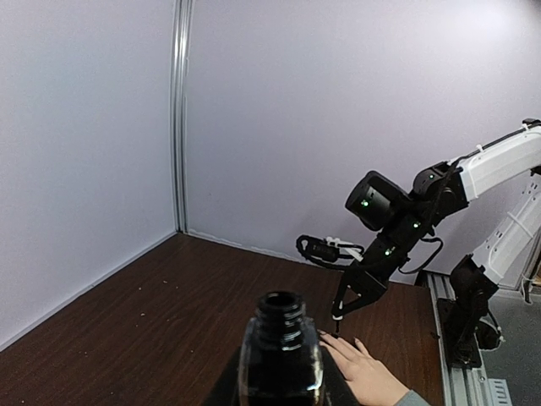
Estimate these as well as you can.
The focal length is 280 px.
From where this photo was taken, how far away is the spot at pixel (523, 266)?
About 555 mm.

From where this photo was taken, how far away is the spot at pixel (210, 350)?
About 419 mm.

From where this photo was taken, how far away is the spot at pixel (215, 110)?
About 727 mm.

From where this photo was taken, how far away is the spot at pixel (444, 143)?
About 572 mm.

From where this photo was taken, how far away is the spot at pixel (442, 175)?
About 351 mm.

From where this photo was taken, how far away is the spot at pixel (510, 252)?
About 359 mm.

